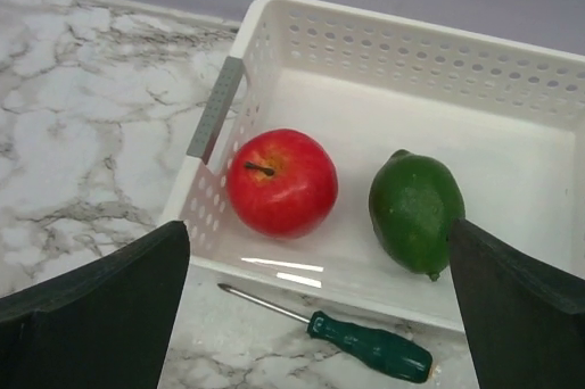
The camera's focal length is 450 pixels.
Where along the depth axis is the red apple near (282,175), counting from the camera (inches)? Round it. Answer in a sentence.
From the lens, the red apple near (282,175) is about 12 inches away.
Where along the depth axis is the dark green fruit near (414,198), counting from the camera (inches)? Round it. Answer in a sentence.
From the lens, the dark green fruit near (414,198) is about 12 inches away.
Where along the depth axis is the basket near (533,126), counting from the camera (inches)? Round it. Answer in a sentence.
From the lens, the basket near (533,126) is about 15 inches away.
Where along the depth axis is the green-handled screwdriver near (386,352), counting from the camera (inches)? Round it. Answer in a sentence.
From the lens, the green-handled screwdriver near (386,352) is about 12 inches away.
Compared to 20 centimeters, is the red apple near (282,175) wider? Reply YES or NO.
NO
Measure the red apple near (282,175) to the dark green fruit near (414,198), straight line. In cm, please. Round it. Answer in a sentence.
The estimated distance from the dark green fruit near (414,198) to the red apple near (282,175) is 9 centimeters.
